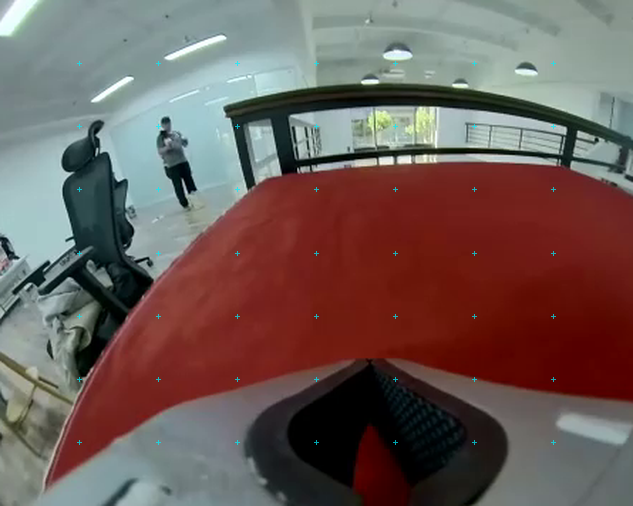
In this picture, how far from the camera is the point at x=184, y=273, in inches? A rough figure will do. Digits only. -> 10
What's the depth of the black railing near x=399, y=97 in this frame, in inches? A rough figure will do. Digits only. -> 23
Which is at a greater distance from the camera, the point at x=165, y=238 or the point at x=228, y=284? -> point at x=165, y=238
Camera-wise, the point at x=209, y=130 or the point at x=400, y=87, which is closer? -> point at x=400, y=87
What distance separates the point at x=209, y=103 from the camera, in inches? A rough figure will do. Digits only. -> 169
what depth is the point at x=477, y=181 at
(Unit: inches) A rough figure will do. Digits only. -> 16
